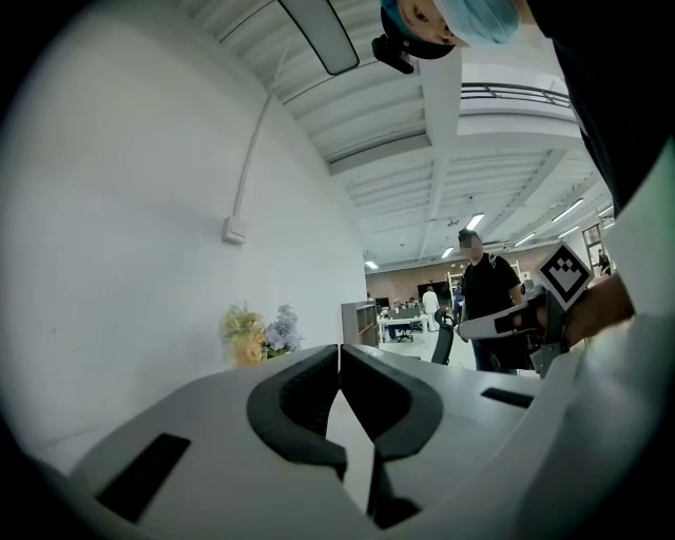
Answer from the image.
How far is pixel [384, 271] from where the picture was taken? Reply in plain English.
Answer:
About 4.60 m from the camera.
Check if pixel [256, 240] is closer to camera than pixel [234, 261].
Answer:
no
Is pixel [388, 268] further back in the scene than pixel [481, 206]?
Answer:
yes
For this image, is pixel [385, 172] less than 3.3 m away from the camera?
Answer:
yes
Depth of pixel [285, 315] from the viewer? Reply in plain English.
Answer:
It's about 0.51 m away.
